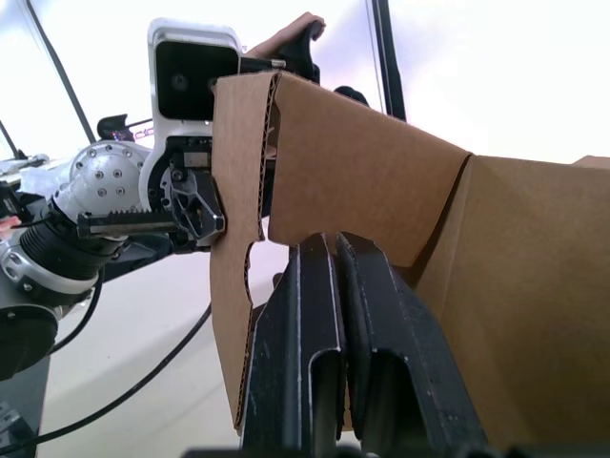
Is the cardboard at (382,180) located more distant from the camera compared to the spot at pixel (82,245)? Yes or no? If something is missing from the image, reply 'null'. No
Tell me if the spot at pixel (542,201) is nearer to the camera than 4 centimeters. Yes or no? No
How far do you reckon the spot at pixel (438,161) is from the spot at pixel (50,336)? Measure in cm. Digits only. 29.4
